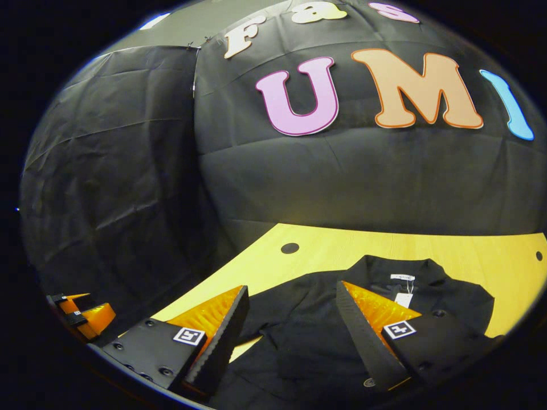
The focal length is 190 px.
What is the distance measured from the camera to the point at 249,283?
1.356 feet

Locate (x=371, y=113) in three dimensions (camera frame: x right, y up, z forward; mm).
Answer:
(267, 307, 424)

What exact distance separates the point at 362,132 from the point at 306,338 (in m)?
0.577

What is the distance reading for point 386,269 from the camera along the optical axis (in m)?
0.335

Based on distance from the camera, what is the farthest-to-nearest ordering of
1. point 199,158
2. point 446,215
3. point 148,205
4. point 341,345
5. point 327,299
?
point 199,158, point 148,205, point 446,215, point 327,299, point 341,345

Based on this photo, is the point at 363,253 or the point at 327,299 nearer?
the point at 327,299

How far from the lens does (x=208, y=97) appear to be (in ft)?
2.331

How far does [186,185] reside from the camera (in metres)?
0.848

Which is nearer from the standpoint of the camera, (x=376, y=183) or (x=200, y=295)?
(x=200, y=295)

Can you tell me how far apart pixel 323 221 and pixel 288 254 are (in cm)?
21.5

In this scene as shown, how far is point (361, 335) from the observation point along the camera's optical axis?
70 millimetres

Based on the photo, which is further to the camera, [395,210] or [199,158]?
[199,158]

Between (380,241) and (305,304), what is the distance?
308mm

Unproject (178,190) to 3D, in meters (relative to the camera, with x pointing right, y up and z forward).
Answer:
(-0.451, 0.088, 0.809)

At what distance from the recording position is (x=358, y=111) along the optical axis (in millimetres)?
443

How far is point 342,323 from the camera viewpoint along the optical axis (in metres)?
0.239

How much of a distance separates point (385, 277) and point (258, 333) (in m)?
0.285

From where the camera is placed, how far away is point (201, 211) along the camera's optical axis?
3.062 ft

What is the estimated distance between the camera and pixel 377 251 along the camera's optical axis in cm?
41.9

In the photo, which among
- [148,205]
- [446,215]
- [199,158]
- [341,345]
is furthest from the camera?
[199,158]

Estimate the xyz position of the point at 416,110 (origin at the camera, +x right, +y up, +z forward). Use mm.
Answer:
(375, 311, 337)

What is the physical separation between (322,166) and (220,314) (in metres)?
0.566

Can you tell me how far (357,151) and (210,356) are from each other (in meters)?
0.582
